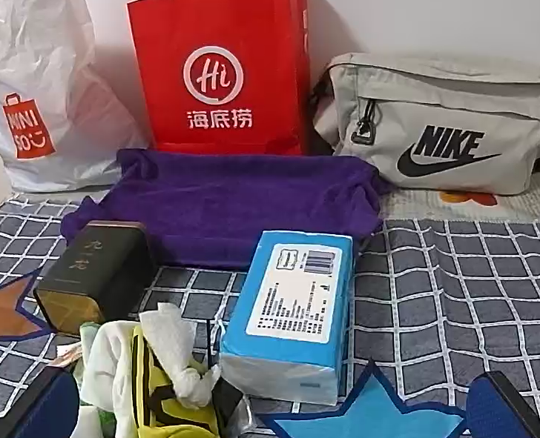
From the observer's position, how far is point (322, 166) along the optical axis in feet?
2.04

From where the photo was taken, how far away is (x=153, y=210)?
0.59 meters

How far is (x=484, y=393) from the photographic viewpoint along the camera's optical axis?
0.10 meters

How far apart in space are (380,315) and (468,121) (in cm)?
30.2

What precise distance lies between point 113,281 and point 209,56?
0.34 metres

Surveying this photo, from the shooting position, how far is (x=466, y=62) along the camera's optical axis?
585 mm

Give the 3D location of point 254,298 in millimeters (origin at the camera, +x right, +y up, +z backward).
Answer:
(-13, -66, -376)

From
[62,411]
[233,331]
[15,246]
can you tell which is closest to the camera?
[62,411]

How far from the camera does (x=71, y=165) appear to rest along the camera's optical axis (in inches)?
25.04

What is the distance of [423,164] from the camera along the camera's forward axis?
0.58m

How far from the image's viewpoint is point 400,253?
1.611 ft

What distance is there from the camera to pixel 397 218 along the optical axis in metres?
0.56

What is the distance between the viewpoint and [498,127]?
0.55 meters

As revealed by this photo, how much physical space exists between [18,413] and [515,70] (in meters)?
0.68

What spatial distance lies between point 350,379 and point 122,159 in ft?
1.53

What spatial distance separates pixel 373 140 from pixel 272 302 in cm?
31.9

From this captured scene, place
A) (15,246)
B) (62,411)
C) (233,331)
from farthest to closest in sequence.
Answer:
(15,246) → (233,331) → (62,411)

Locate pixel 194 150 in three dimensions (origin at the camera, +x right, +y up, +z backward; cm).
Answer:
(-11.2, 10.3, -67.2)

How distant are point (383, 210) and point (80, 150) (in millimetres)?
434

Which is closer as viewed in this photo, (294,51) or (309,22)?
(294,51)

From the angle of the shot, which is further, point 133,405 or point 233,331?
point 233,331

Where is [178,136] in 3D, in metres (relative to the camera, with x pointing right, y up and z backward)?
(-0.136, 0.123, -0.665)
